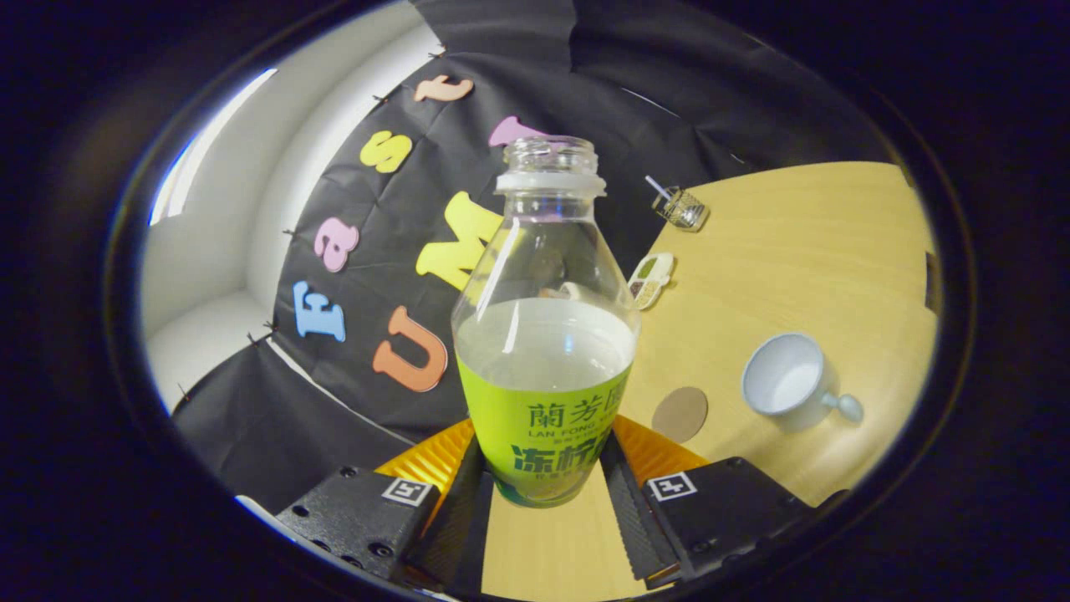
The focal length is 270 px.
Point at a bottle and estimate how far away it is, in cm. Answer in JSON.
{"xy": [545, 334], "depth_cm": 7.3}
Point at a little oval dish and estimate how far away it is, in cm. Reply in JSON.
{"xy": [649, 279], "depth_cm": 62.4}
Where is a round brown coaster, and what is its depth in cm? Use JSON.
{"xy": [680, 414], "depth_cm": 32.0}
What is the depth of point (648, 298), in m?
0.583
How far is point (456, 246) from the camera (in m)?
0.823
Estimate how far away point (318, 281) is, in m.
0.804
